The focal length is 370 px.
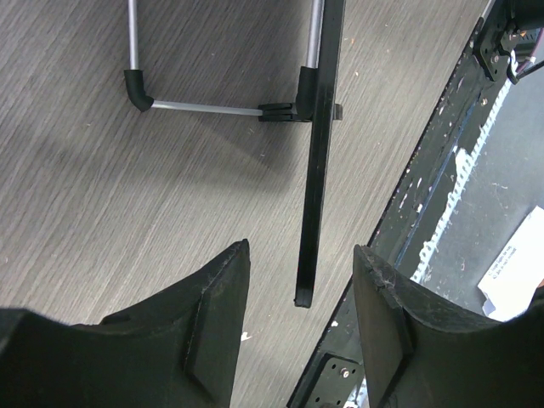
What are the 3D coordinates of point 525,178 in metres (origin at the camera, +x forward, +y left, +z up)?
(0.609, -0.450, 0.046)

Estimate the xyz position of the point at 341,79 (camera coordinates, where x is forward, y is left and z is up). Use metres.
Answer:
(0.337, -0.065, 0.116)

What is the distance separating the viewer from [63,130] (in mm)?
230

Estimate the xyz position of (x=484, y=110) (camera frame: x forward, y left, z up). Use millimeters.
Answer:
(483, -296, 131)

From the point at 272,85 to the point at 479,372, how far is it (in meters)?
0.283

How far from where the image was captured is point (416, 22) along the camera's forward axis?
375mm

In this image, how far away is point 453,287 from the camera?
54.1 cm

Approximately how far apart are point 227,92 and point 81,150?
4.22 inches

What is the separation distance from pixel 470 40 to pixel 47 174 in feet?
1.543

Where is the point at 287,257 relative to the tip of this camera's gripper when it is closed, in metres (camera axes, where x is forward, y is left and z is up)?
(0.200, -0.004, -0.032)

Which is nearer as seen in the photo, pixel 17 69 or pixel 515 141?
pixel 17 69

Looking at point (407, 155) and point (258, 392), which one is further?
point (407, 155)

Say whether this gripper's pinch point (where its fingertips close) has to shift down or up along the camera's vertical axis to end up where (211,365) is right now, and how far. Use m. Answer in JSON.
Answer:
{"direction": "down", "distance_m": 0.021}

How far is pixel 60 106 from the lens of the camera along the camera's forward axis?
227 mm

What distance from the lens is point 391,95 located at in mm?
379

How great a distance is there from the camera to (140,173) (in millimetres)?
260

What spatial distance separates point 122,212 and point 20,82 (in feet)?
0.306

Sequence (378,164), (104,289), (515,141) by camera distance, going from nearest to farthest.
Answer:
(104,289), (378,164), (515,141)

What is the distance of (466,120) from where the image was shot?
465mm

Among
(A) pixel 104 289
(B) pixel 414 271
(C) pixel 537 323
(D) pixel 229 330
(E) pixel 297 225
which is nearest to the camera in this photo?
(C) pixel 537 323

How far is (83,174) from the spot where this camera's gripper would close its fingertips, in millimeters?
163

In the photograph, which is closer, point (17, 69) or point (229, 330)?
point (229, 330)

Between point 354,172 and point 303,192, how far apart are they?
67 mm

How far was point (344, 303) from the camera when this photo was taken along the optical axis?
16.16 inches

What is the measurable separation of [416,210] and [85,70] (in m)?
0.374

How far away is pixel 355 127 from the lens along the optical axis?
0.360 meters

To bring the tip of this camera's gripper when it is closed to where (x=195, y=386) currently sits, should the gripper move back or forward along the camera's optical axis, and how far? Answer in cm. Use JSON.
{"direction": "back", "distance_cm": 7.1}
